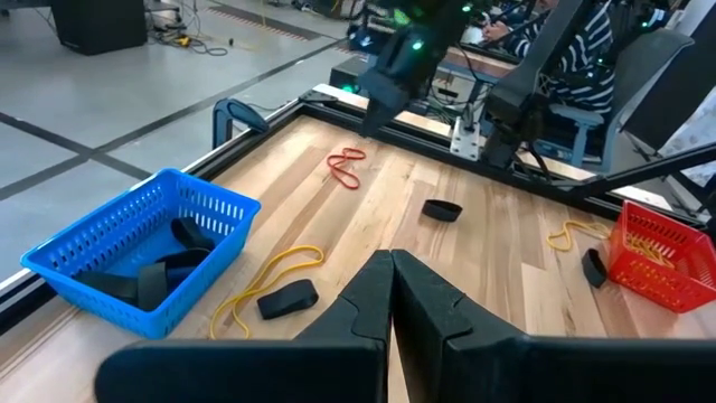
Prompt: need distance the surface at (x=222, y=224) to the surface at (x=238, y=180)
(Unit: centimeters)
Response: 11.4 centimeters.

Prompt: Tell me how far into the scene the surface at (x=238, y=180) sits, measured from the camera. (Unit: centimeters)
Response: 47.8 centimeters.

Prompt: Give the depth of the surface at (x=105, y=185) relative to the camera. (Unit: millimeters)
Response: 1695 millimeters.

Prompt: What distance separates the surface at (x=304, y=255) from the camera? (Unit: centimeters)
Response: 39.6 centimeters.

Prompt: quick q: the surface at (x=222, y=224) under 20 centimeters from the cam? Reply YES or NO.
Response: NO.

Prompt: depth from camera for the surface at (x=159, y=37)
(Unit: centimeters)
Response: 342.9 centimeters.

